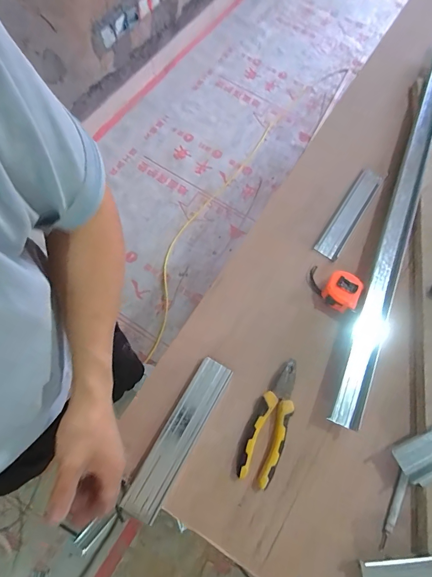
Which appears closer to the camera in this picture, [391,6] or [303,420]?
[303,420]

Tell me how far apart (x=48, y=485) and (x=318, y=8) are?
269.4 cm

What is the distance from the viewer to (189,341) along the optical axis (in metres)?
0.582

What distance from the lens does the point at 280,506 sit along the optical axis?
50.3 centimetres

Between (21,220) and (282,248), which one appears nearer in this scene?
(21,220)

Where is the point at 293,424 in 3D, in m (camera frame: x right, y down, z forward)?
(0.123, 0.217, 0.535)

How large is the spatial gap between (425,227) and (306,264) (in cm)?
27.5

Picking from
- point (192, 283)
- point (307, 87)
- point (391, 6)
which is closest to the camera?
point (192, 283)

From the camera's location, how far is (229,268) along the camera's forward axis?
2.090 feet

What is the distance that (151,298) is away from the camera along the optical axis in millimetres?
1365

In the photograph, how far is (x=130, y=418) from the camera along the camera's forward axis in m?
0.536

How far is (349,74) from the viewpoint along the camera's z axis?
1900mm

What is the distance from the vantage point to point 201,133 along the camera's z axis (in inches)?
65.67

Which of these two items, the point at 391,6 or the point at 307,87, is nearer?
the point at 307,87

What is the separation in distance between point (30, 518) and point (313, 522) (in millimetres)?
1024

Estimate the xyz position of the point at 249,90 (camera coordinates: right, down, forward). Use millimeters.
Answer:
(175, -1046, 1776)

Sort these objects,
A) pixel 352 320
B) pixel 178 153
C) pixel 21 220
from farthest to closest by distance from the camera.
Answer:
pixel 178 153, pixel 352 320, pixel 21 220

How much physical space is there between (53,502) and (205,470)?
23.0 centimetres

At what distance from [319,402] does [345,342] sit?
0.113 m

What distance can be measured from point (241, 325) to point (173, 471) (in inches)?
9.99

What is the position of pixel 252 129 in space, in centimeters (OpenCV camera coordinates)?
(18.6, -80.2, 169.9)

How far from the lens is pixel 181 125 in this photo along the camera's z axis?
66.36 inches

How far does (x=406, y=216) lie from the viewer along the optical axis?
673mm
